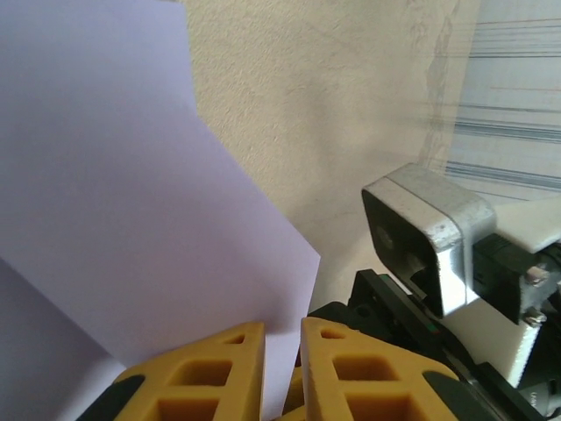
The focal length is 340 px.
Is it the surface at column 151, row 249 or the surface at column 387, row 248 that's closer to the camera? surface at column 151, row 249
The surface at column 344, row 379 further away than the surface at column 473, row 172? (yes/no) no
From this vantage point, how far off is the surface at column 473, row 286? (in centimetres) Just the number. 10.8
